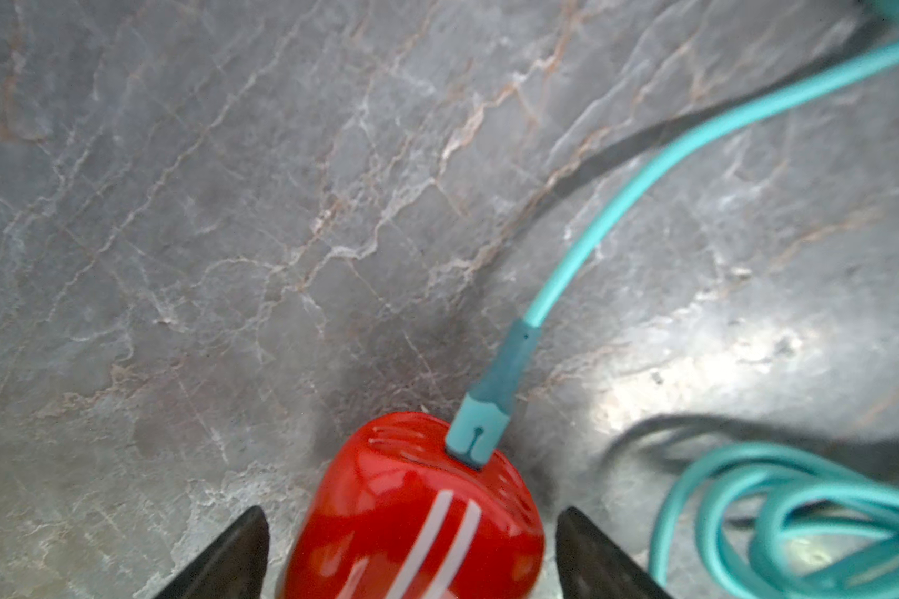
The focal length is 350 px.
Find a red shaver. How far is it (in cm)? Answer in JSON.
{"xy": [393, 491], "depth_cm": 7.4}
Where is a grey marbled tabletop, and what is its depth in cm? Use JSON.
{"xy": [185, 219], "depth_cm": 9.5}
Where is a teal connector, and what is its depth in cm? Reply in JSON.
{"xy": [486, 420], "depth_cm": 7.7}
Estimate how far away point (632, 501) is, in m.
0.10
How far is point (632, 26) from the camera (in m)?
0.07
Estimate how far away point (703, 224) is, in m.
0.08
